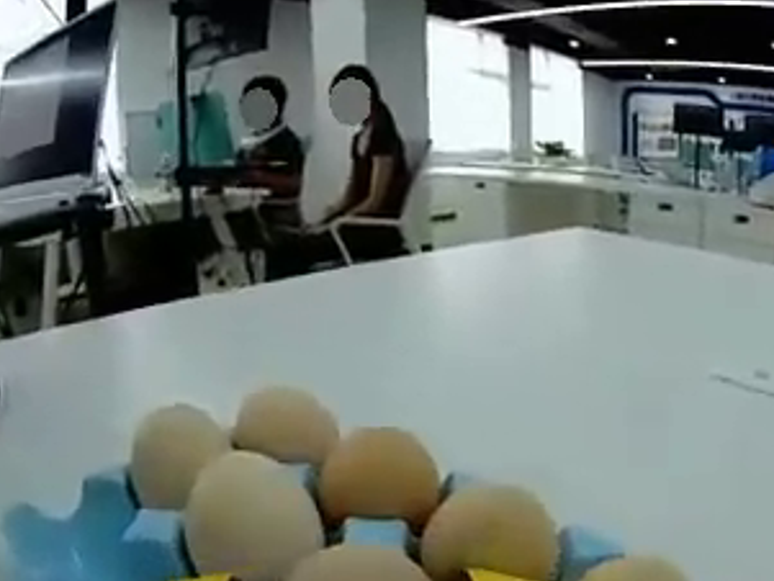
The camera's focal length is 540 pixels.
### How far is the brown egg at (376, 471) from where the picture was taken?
Looks like 162 mm.

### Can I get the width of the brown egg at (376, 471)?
I'd put it at 36 mm.

